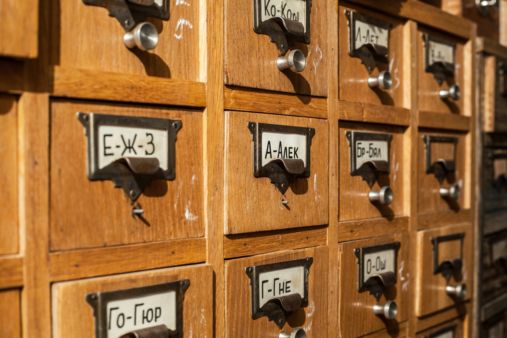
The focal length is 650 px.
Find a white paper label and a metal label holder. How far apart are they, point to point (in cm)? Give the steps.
White paper label: at (132, 144), depth ≈ 53.7 cm
Metal label holder: at (127, 165), depth ≈ 53.1 cm
Offset in the image plane ≈ 1.8 cm
Depth offset = 53.7 − 53.1 = 0.6 cm
Straight-line distance = √(offset in the image plane² + depth offset²) = √(1.8² + 0.6²) = 1.9 cm
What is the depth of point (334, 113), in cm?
69.2
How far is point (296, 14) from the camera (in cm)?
65.0
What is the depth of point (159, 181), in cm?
55.5
